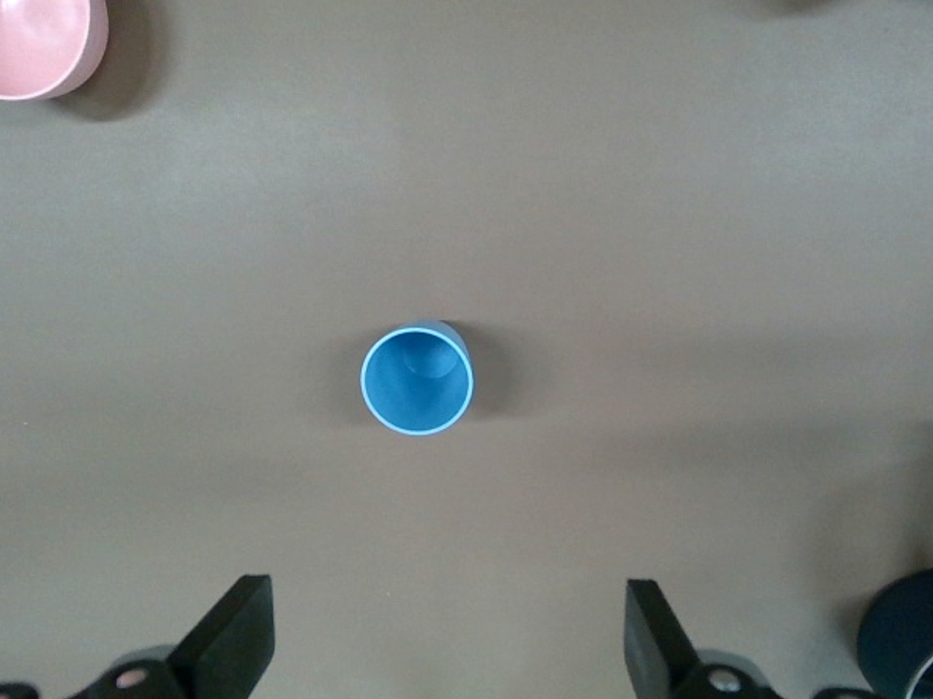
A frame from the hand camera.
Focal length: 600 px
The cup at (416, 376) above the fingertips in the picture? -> Yes.
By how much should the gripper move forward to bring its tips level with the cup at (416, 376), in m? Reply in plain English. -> Looking down the gripper's axis, the fingertips are behind the cup at (416, 376) by 0.362 m.
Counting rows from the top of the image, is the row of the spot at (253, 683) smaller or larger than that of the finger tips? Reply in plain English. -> The row number is larger for the spot at (253, 683).
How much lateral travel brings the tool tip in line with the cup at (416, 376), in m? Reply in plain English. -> To be in line with the cup at (416, 376), the fingertips should slide 0.053 m to the left.
